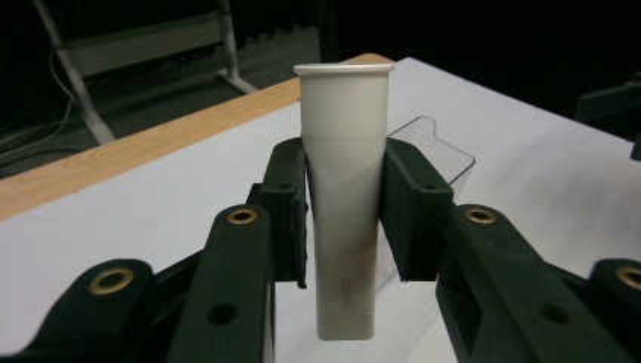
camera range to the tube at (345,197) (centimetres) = 10
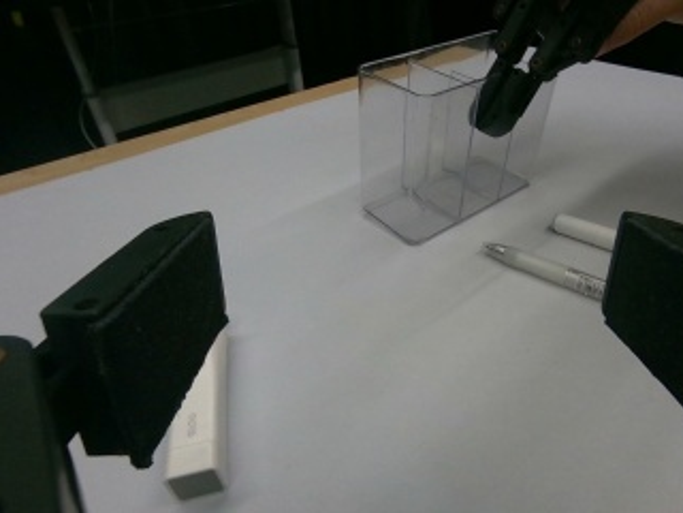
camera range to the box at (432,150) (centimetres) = 27
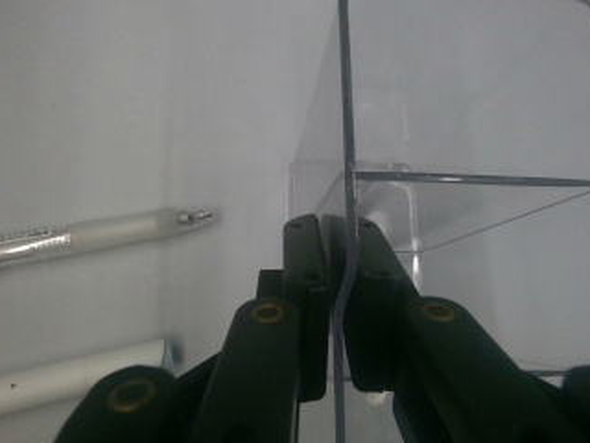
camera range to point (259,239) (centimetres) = 17
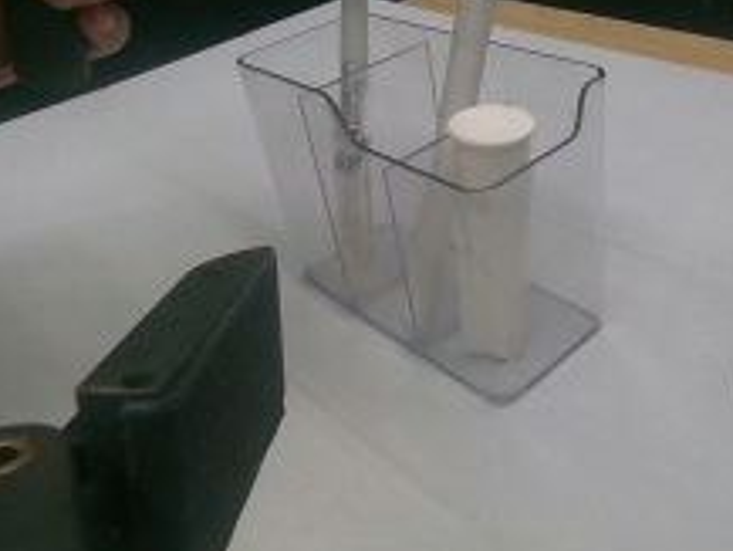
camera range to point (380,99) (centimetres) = 27
